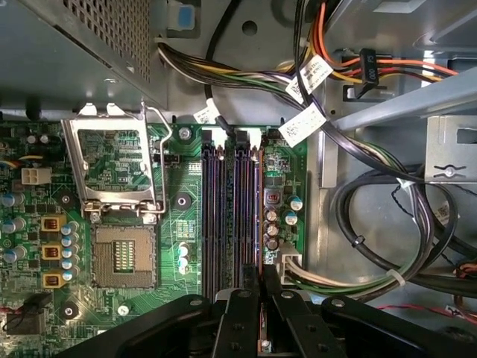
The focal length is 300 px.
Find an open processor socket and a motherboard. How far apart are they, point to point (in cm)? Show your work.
Open processor socket: at (119, 253), depth ≈ 19.1 cm
Motherboard: at (179, 223), depth ≈ 19.2 cm
Offset in the image plane ≈ 4.4 cm
Depth offset = 19.2 - 19.1 = 0.1 cm
Straight-line distance = sqrt(offset in the image plane^2 + depth offset^2) = sqrt(4.4^2 + 0.1^2) = 4.4 cm
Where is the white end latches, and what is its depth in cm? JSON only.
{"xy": [223, 135], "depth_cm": 17.2}
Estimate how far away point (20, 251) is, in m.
0.19
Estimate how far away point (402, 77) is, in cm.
19.1
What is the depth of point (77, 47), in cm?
8.3
